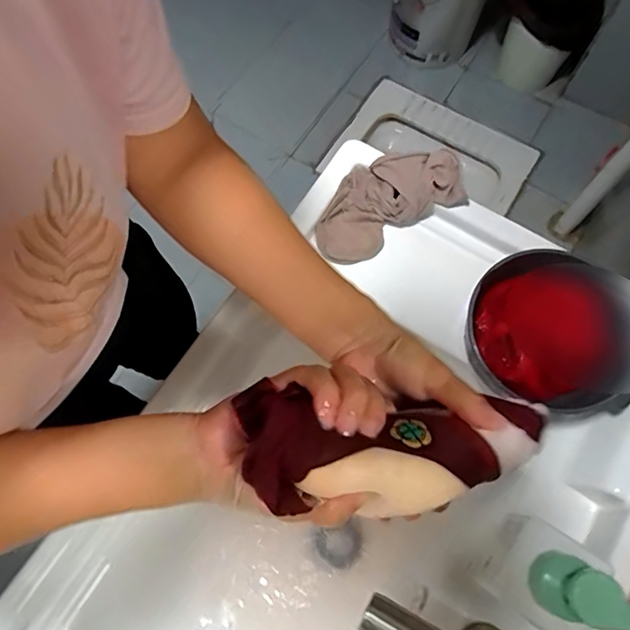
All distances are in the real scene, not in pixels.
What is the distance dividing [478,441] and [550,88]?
161.6 centimetres

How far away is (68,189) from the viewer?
0.780ft

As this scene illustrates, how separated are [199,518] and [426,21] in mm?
1478

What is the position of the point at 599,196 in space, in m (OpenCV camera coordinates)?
(0.816, -0.339, 1.399)

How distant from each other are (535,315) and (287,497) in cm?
34.8

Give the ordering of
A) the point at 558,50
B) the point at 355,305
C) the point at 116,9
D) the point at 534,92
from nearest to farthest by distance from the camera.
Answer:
the point at 116,9 → the point at 355,305 → the point at 558,50 → the point at 534,92

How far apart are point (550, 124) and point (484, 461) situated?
5.074 ft

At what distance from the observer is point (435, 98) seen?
161.8cm

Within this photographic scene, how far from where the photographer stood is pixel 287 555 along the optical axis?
1.889 ft

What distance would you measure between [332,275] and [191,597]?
415mm

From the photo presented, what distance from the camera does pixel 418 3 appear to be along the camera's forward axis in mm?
1397

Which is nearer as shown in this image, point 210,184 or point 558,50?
point 210,184

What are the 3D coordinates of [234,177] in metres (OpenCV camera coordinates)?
(-0.059, -0.100, 0.356)

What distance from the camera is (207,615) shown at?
20.97 inches

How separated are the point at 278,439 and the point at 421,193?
15.48 inches

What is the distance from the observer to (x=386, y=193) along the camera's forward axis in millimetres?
559

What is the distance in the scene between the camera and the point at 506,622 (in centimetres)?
45.9

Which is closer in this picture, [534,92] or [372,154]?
[372,154]

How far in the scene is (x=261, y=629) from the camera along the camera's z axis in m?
0.53

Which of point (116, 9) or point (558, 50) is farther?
point (558, 50)

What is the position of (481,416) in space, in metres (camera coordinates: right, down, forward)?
(0.093, 0.057, 0.272)

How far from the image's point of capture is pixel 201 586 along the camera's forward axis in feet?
1.80

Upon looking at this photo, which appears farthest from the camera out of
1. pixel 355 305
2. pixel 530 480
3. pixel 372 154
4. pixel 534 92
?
pixel 534 92
